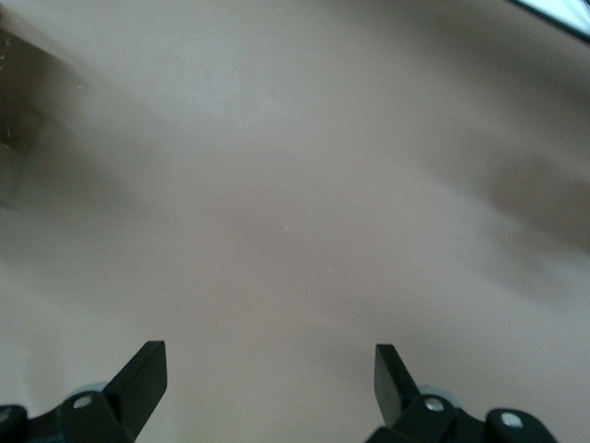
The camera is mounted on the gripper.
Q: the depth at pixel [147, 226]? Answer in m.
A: Around 0.588 m.
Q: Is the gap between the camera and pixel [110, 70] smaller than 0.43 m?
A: Nope.
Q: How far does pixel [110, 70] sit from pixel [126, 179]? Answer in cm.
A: Around 17.4 cm.
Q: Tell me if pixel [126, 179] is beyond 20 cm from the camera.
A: Yep.
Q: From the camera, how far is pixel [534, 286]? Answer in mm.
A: Around 549 mm.
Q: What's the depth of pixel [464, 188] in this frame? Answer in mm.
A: Around 540 mm.
